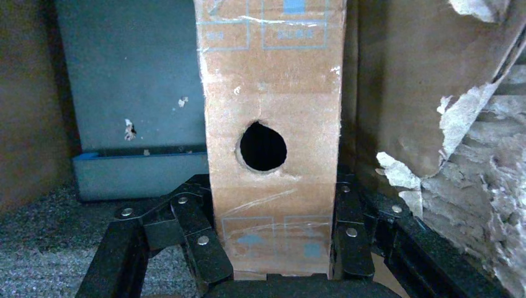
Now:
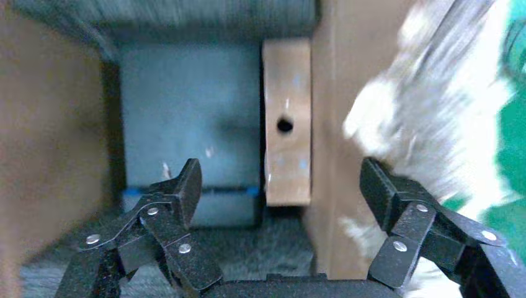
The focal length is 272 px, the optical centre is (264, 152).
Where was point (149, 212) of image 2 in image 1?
on the gripper
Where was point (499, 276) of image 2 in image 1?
on the gripper
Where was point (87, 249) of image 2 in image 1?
on the gripper
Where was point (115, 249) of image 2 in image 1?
on the gripper
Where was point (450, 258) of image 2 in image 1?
on the gripper
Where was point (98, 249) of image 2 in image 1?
on the gripper
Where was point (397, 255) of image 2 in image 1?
on the gripper
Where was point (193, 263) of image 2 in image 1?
on the gripper
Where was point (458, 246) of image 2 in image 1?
on the gripper
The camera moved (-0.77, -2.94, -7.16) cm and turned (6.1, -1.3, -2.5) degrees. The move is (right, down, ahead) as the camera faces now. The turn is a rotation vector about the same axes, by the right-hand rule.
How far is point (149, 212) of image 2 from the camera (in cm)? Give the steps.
Match in image 1: it moves with the camera, so can't triangulate
Estimated depth ≈ 10.4 cm
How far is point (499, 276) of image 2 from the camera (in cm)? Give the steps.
Match in image 1: it moves with the camera, so can't triangulate
Estimated depth ≈ 7.7 cm
